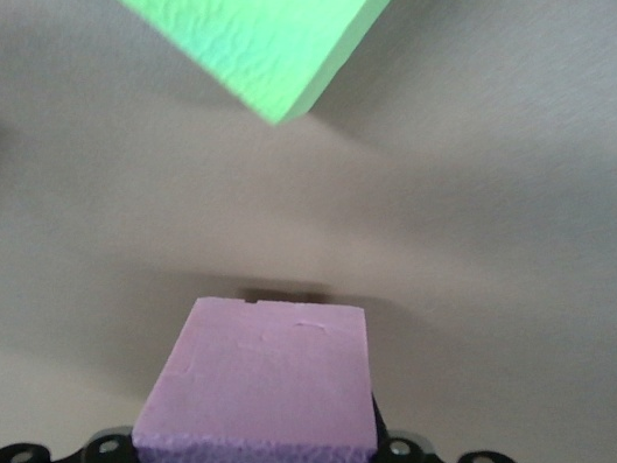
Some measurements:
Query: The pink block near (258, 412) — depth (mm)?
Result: 113 mm.
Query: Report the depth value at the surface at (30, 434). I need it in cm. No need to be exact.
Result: 22 cm.
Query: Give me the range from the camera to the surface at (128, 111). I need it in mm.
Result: 166 mm.
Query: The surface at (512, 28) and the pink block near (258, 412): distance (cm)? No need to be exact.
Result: 14 cm.
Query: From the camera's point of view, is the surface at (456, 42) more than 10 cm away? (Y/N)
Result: Y.
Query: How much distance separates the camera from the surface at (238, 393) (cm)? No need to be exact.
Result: 12 cm.
